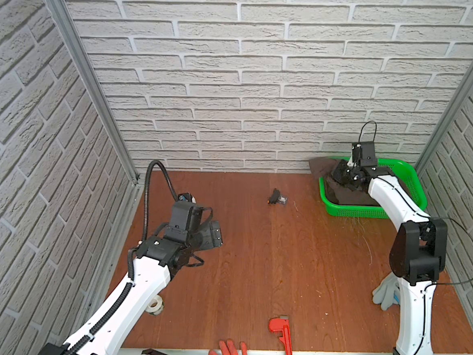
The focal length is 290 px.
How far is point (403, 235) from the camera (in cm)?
61.0
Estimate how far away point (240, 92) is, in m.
0.995
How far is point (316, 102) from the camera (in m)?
1.029
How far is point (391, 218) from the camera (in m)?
0.693
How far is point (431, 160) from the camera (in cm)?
118.3
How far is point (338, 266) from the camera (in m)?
0.986
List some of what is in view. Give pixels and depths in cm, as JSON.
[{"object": "small black metal object", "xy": [276, 198], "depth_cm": 114.7}]
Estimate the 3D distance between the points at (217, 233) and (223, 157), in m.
0.531
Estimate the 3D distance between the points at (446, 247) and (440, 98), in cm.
65.3
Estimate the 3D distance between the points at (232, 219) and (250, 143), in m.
0.312
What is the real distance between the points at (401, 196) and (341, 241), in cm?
40.3
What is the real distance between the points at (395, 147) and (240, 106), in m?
0.641
